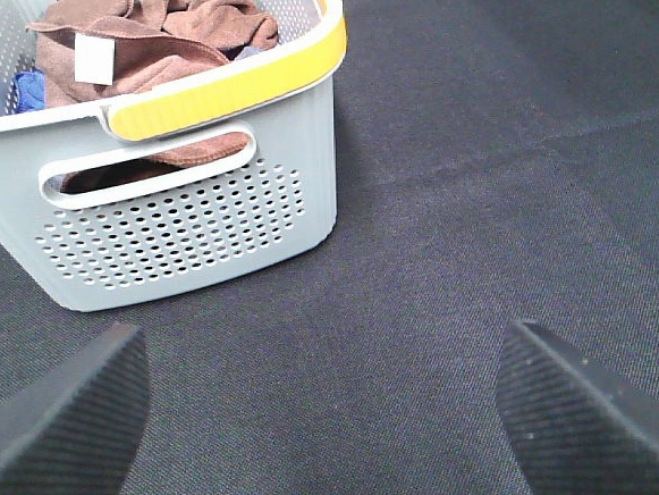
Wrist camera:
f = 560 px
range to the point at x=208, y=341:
40.7 cm
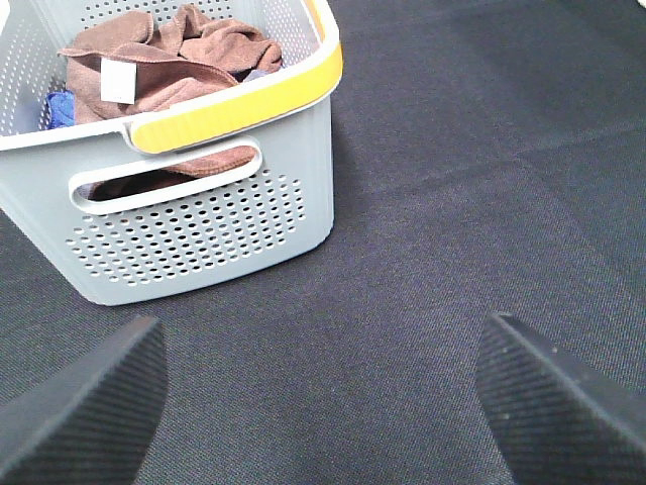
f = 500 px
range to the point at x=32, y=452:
6.7 cm
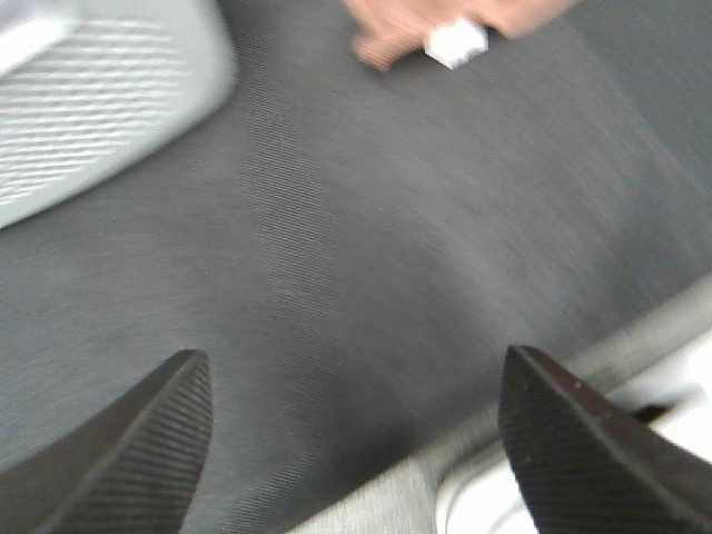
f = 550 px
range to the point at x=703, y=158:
34.1 cm
